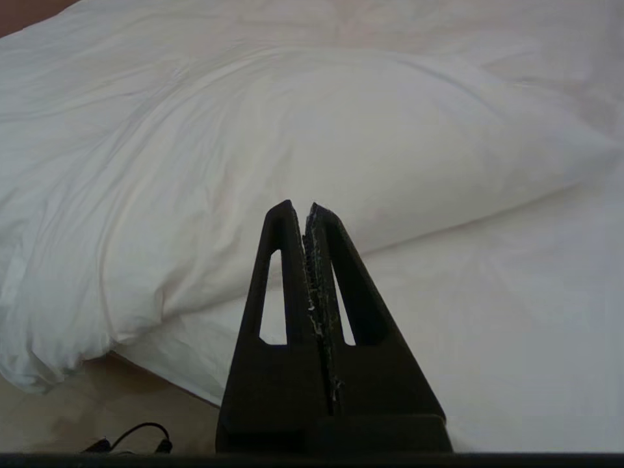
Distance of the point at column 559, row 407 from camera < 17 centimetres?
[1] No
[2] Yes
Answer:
1
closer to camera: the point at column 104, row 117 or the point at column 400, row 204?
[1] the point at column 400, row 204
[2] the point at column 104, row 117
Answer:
1
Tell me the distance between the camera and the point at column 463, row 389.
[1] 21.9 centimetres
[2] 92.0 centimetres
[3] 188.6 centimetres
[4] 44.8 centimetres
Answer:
4
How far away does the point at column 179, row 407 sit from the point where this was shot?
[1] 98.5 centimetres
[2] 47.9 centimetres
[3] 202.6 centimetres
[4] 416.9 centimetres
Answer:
1
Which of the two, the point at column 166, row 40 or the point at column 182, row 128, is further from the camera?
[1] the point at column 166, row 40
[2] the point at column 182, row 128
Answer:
1
